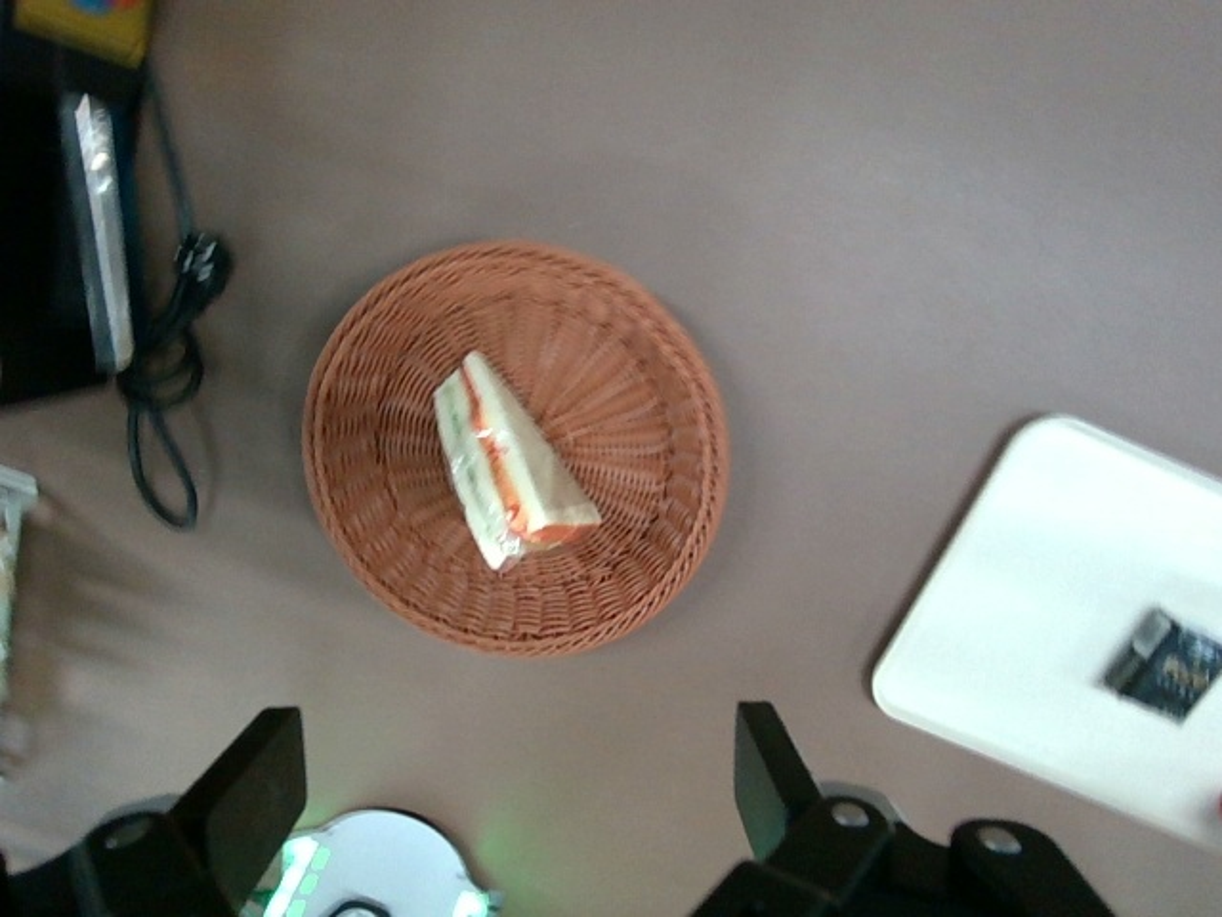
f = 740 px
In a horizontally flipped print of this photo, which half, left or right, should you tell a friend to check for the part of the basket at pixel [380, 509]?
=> right
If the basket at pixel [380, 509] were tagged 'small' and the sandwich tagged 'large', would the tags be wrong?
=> yes
